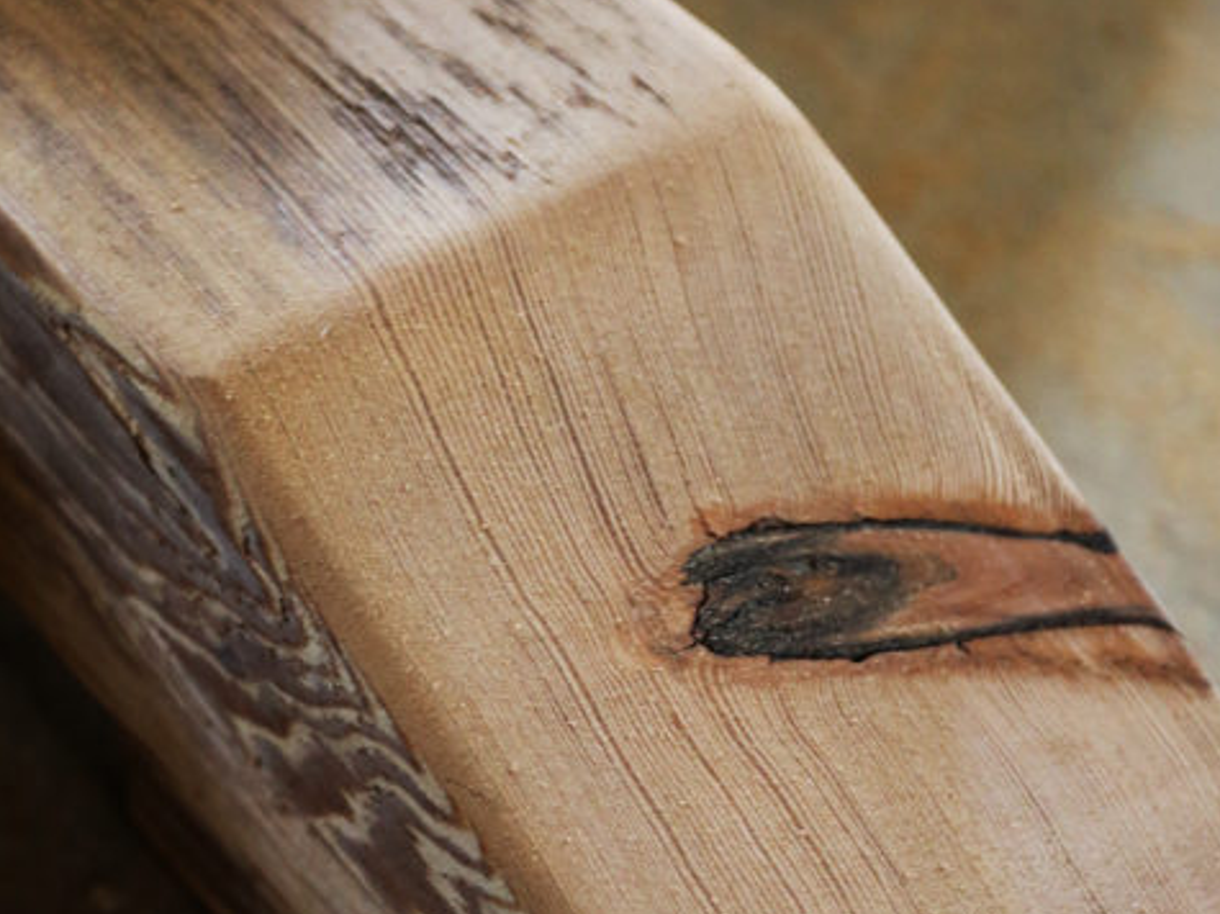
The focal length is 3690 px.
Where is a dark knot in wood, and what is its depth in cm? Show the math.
Position in the image: (902, 584)
Opposite edges: (687, 584), (1139, 578)
Span in pixels = √((1139 - 687)² + (584 - 578)²) = 452 px
True span ≈ 7.0 cm
Distance from the camera = focal length · true span / span in pixels = 3690 · 7.0 / 452 = 57.1 cm
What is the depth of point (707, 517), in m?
0.564
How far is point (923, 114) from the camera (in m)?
0.837
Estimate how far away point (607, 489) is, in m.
0.561
